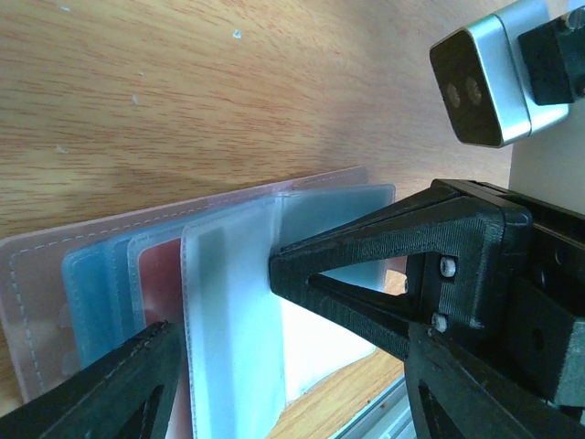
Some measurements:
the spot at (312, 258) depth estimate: 13.1 centimeters
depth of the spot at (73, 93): 8.8 centimeters
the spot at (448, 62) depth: 13.0 centimeters
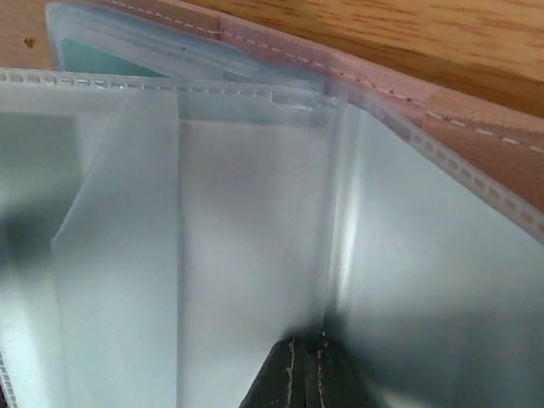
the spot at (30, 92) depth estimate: 6.5 centimeters
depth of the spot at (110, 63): 9.4 centimeters
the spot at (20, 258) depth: 8.0 centimeters
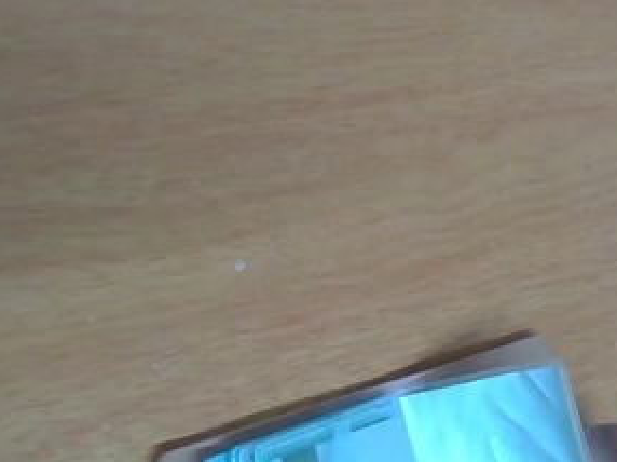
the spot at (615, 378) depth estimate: 34.5 centimeters
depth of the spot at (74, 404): 25.7 centimeters
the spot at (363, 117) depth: 31.8 centimeters
